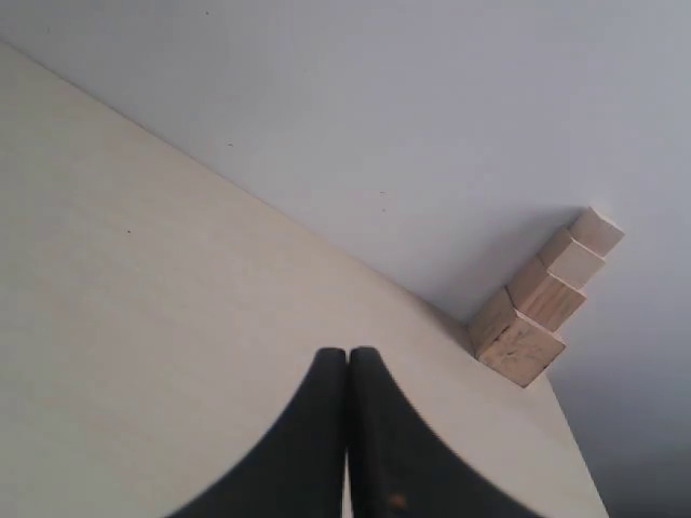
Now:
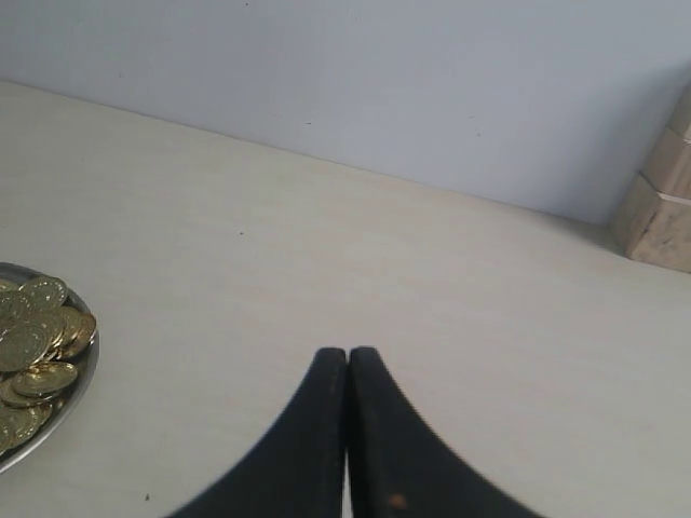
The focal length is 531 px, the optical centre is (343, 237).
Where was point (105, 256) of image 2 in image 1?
out of view
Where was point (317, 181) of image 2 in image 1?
[221, 202]
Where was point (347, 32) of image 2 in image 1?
[295, 75]
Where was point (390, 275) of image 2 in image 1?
[267, 316]
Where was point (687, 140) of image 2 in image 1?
[549, 272]
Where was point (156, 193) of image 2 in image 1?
[46, 160]
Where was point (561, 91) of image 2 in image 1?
[463, 196]
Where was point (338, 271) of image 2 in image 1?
[217, 298]
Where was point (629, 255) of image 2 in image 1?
[478, 356]
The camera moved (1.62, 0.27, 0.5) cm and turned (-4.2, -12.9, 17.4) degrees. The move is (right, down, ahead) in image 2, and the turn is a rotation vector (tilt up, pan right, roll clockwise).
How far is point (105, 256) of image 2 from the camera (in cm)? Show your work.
Match in image 1: out of view, so can't triangulate
Depth ≈ 43.7 cm
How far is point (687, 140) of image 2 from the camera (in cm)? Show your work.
Match in image 1: (549, 272)
Lens distortion: small
With the camera's turn undone = (549, 272) rotated by (4.2, 12.9, -17.4) degrees = (696, 144)
Disparity in x = 696 − 687 = 9 px, too small to triangulate
Depth ≈ 56.1 cm
